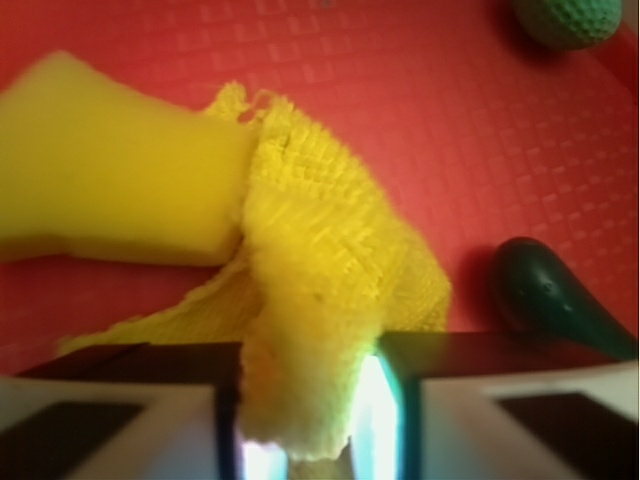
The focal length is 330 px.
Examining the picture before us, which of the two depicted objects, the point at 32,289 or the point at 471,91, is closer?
the point at 32,289

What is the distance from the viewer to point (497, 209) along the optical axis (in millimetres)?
99

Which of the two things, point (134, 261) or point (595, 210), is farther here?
point (595, 210)

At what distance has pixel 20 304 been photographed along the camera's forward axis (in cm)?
7.7

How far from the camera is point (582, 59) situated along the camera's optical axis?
0.112 meters

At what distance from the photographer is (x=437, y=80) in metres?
0.099

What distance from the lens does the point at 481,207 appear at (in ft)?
0.320

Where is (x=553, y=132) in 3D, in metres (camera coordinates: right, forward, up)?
(0.084, 0.105, 0.038)

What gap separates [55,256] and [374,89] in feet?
0.320

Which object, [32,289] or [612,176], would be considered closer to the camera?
[32,289]

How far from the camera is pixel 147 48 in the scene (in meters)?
0.086

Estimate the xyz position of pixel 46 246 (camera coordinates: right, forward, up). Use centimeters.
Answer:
(-6.1, 7.4, 0.0)

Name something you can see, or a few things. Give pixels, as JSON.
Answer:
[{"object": "yellow cloth", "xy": [320, 280]}]

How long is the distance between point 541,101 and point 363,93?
65mm

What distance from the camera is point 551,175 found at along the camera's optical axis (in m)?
0.103

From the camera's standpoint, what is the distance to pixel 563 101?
0.352 ft

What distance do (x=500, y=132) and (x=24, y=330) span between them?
146mm

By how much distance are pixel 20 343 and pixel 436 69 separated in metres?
0.139
